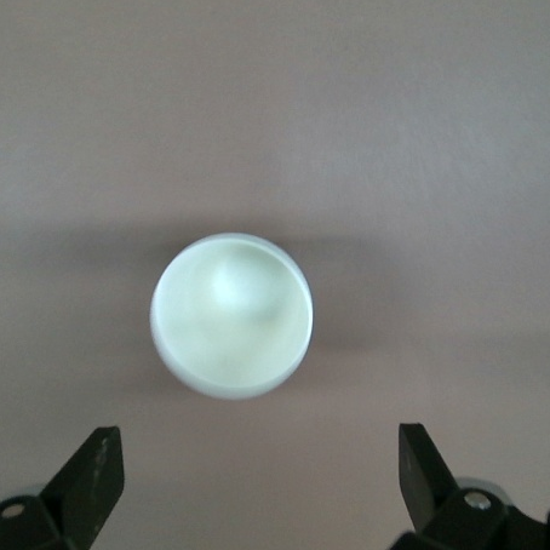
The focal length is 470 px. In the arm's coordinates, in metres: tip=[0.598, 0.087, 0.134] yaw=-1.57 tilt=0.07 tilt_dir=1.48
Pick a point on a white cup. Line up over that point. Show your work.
White cup: at (233, 301)
Where the gripper would land: (277, 370)
Error right in the picture ≈ -0.031 m
Error up in the picture ≈ 0.023 m
Picture right, in the arm's axes = (cos(yaw), sin(yaw)) = (cos(-1.57), sin(-1.57)) = (0.001, -1.000)
Picture up, in the arm's axes = (-sin(yaw), cos(yaw)) = (1.000, 0.001)
Move = error right × picture right + error up × picture up = -0.031 × (0.001, -1.000) + 0.023 × (1.000, 0.001) = (0.023, 0.031) m
New position = tip + move = (0.598, 0.087) + (0.023, 0.031) = (0.621, 0.118) m
Distance to move = √(0.023² + 0.031²) = 0.039 m
Lined up already (within 0.02 m)? 0.039 ≥ 0.02, so no
